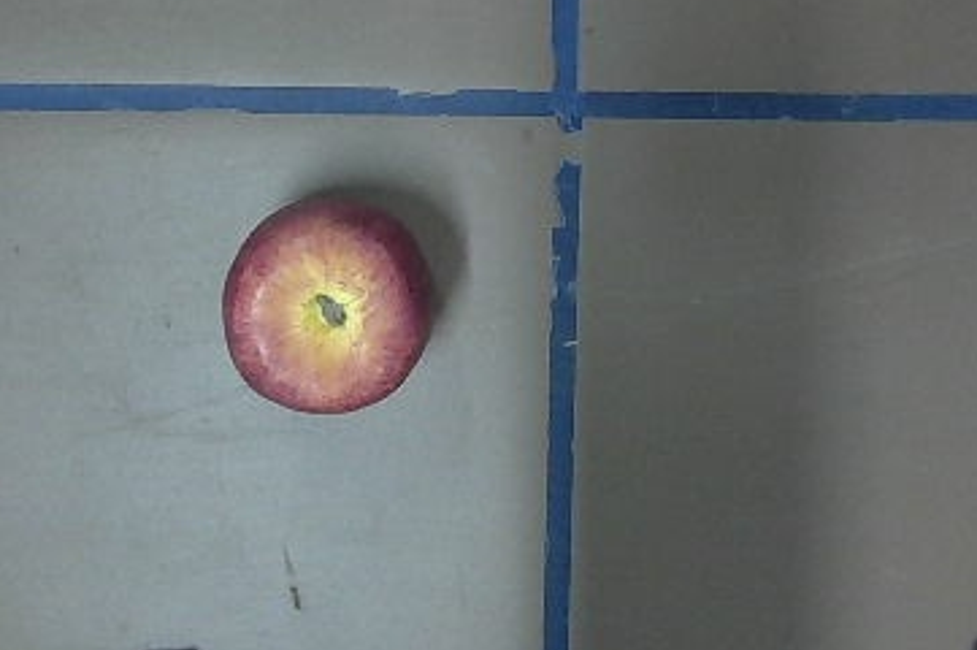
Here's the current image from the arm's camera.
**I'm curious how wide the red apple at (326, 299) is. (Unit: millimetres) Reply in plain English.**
The red apple at (326, 299) measures 70 millimeters across.

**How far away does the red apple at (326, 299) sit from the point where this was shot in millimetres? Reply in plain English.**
The distance between the lens and the red apple at (326, 299) is 422 millimeters.

